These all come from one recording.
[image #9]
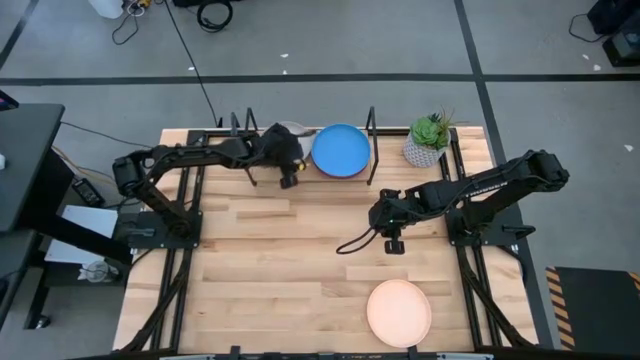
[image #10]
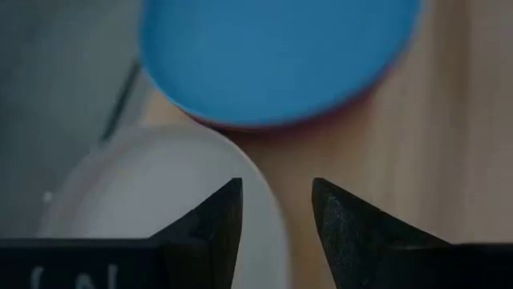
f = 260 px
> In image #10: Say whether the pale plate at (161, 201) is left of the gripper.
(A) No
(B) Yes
B
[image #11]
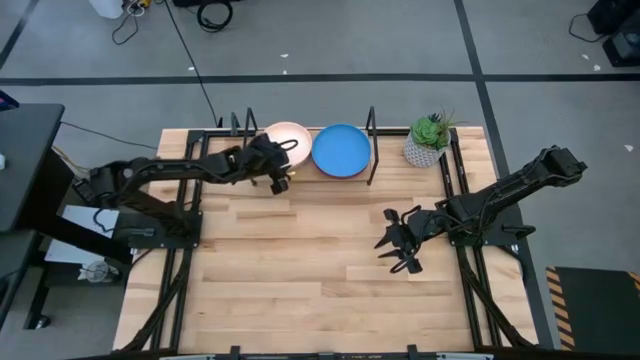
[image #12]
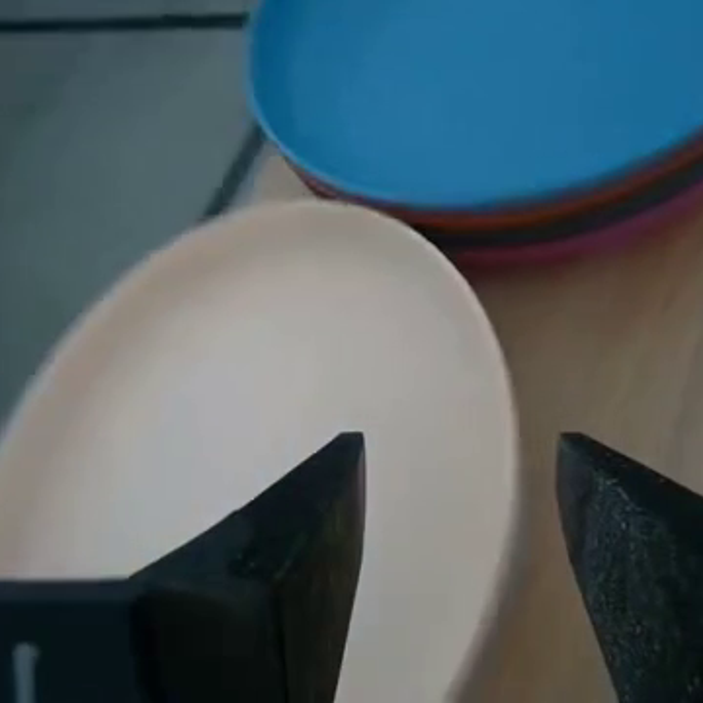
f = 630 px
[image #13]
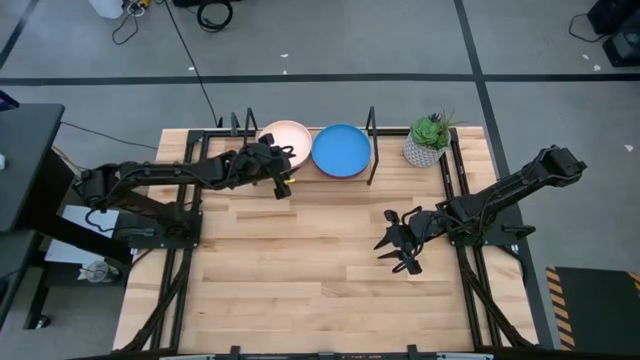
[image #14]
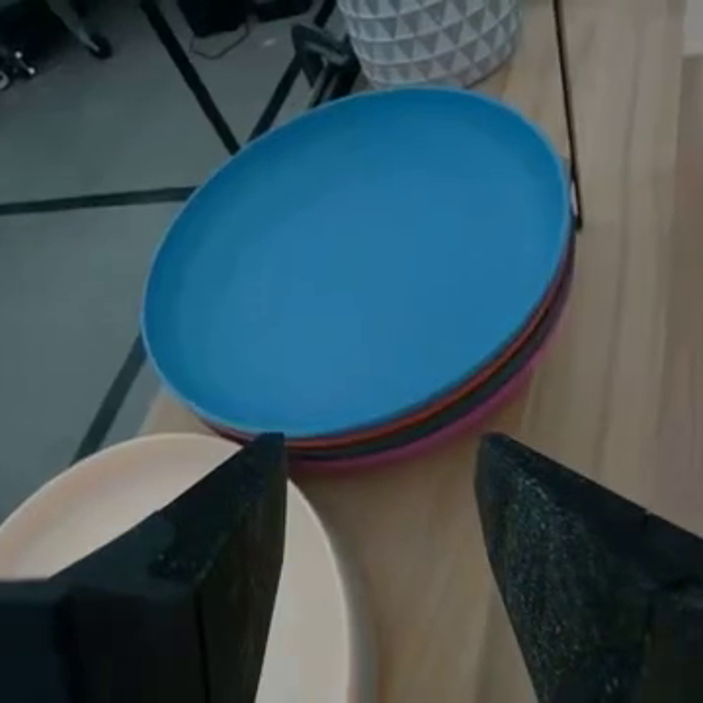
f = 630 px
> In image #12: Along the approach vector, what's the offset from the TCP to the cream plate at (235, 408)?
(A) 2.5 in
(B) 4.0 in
B
